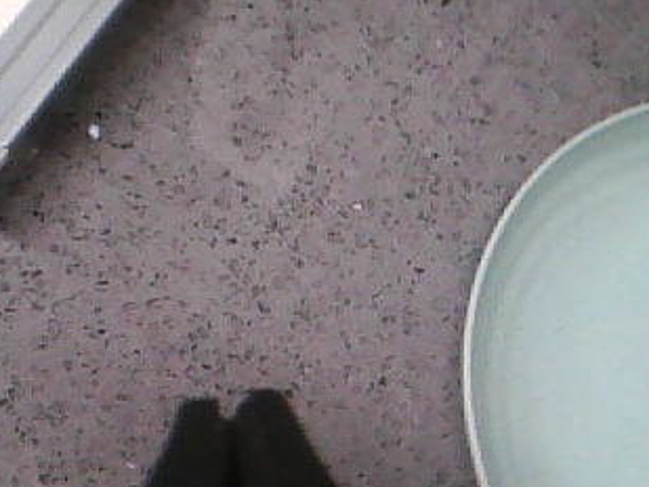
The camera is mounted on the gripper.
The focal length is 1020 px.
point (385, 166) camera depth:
0.326 m.
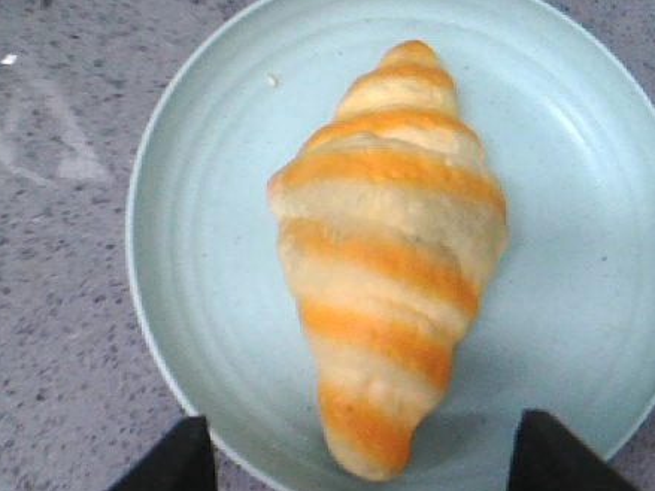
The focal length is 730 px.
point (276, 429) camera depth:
0.250 m.
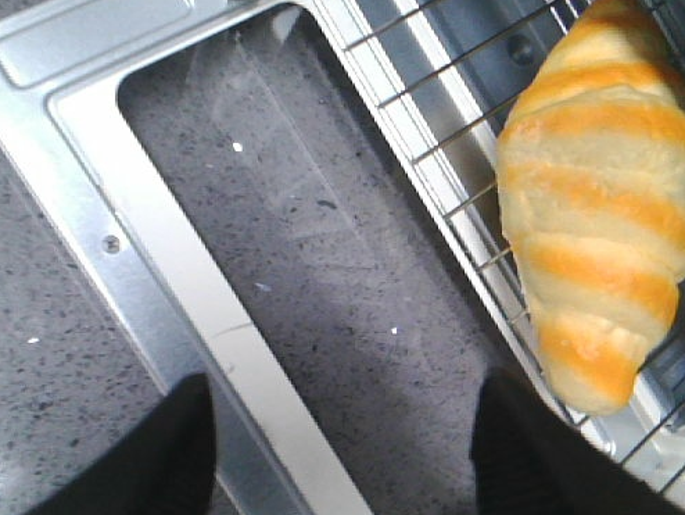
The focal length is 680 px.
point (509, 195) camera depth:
0.244 m.
